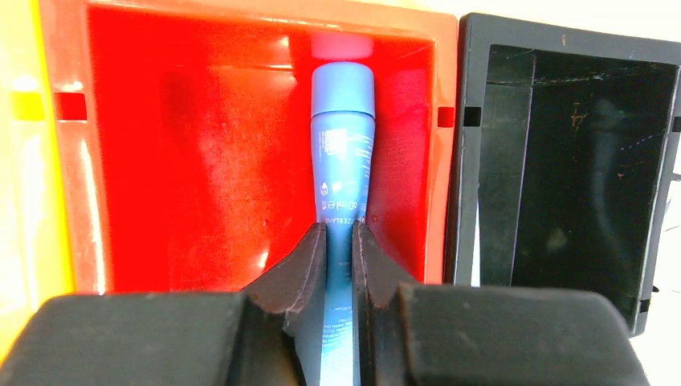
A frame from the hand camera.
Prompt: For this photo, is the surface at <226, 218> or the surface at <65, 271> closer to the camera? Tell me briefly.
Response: The surface at <65, 271>, I think.

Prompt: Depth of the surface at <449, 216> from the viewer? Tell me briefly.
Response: That's 128 mm.

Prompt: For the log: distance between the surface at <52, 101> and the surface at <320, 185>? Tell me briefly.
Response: Best guess: 87 mm.

